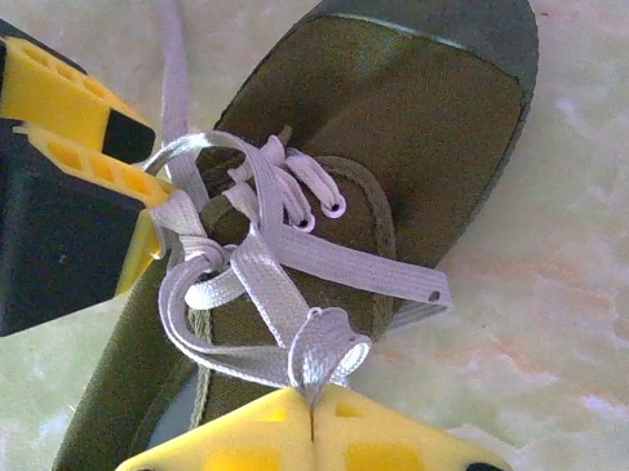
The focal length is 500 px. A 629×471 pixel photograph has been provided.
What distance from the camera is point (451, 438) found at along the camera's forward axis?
0.239 feet

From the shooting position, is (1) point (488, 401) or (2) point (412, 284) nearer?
(2) point (412, 284)

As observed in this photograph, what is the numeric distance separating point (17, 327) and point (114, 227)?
0.135ft

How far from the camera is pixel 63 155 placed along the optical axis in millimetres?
133

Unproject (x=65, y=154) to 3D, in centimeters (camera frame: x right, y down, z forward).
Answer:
(-6.8, -2.2, 13.3)

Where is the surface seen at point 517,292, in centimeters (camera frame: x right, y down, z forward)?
(7.6, 2.1, 19.0)

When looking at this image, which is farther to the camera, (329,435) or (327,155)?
(327,155)

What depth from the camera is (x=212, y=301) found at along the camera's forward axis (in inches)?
5.48

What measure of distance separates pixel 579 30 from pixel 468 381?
0.144m

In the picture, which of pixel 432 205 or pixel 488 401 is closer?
pixel 432 205

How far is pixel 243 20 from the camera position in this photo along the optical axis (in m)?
0.235

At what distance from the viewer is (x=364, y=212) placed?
158mm

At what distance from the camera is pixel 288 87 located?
187 mm

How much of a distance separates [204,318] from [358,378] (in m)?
0.078

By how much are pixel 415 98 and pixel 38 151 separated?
0.374 feet

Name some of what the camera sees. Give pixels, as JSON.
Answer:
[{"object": "laces", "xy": [260, 253]}]

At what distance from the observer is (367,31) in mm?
178

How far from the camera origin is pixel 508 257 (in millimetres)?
192
